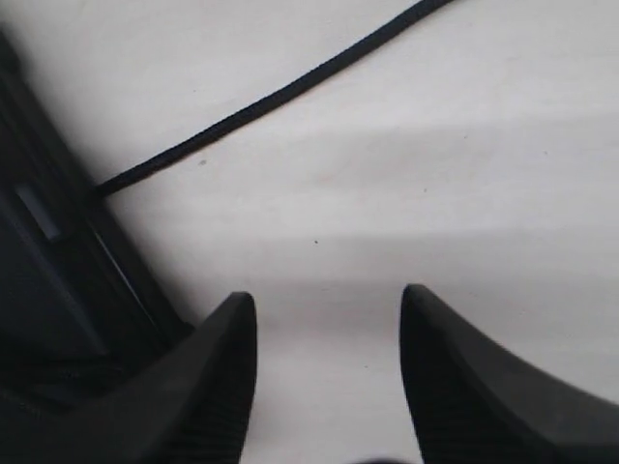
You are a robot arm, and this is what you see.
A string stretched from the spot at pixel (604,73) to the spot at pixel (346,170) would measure 4.5 inches.
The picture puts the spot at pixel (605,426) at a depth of 2.2 inches.
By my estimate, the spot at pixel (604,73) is 7.9 inches from the camera.
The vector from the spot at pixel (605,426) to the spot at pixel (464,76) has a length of 7.0 inches.
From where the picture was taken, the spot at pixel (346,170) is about 8.7 inches away.
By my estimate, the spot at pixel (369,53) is 8.4 inches from the camera.
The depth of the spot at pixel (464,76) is 8.2 inches.
